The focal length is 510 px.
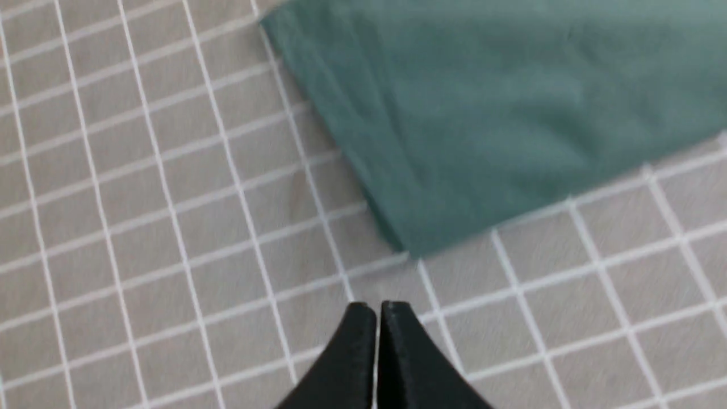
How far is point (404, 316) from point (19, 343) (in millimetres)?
336

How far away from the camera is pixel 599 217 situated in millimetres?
290

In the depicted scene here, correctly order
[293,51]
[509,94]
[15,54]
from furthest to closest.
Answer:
1. [15,54]
2. [293,51]
3. [509,94]

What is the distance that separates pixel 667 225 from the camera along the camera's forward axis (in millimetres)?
284

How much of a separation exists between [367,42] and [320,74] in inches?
1.44

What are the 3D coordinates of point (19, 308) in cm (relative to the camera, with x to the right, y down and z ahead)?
(-22.9, 6.4, 34.0)

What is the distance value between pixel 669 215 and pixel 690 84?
0.248 feet

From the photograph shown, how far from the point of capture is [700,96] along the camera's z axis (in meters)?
0.29

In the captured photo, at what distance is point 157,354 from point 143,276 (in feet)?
0.16

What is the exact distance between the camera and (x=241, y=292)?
31.8 cm

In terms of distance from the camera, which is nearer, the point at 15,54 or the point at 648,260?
the point at 648,260

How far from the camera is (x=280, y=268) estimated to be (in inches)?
12.43

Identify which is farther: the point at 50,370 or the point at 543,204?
the point at 50,370

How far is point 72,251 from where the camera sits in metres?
0.34

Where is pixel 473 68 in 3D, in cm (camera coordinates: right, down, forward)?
(6.6, -8.8, 31.5)

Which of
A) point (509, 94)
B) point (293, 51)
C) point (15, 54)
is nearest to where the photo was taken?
point (509, 94)

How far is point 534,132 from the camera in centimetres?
30.3

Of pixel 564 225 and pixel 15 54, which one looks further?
pixel 15 54

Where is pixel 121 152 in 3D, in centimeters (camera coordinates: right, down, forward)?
(-16.4, -3.9, 34.6)

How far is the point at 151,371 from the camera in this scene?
0.32m

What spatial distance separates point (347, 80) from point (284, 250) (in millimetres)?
115

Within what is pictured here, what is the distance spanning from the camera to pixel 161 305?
325mm

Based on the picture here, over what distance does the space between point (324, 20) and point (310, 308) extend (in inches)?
7.31
